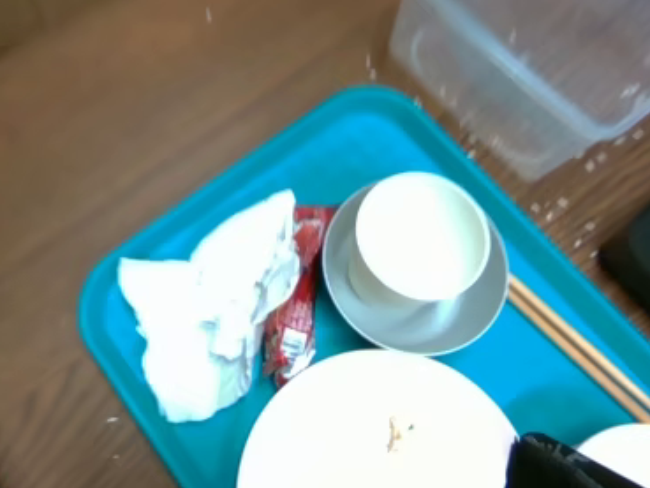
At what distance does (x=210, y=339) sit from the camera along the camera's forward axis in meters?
0.369

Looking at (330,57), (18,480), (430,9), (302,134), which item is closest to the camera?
(18,480)

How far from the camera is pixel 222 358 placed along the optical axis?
1.211 feet

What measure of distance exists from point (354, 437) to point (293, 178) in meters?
0.192

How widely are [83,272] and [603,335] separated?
0.373 m

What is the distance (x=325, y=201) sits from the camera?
439 millimetres

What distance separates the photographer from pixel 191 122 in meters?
0.449

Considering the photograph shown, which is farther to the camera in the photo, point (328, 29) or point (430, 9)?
point (328, 29)

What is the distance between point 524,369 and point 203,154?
0.920ft

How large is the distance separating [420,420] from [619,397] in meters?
0.141

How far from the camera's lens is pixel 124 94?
0.449m

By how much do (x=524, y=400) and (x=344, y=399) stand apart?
12.5 centimetres

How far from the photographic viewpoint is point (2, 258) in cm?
39.3

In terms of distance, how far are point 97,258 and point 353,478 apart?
0.766ft

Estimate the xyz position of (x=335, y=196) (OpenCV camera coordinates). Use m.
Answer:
(0.006, -0.036, 0.441)

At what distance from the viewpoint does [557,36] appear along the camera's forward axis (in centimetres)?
51.5

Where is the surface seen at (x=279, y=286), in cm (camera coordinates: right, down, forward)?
(-3.0, 2.6, 35.8)

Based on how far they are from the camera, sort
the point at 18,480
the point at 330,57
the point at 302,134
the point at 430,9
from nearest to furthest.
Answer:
the point at 18,480
the point at 430,9
the point at 302,134
the point at 330,57

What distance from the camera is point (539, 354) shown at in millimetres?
425

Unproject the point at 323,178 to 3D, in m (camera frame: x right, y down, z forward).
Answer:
(-0.003, -0.050, 0.445)

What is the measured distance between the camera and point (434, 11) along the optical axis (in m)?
0.404

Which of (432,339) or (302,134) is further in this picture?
(302,134)

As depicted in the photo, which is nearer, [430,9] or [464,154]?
[430,9]
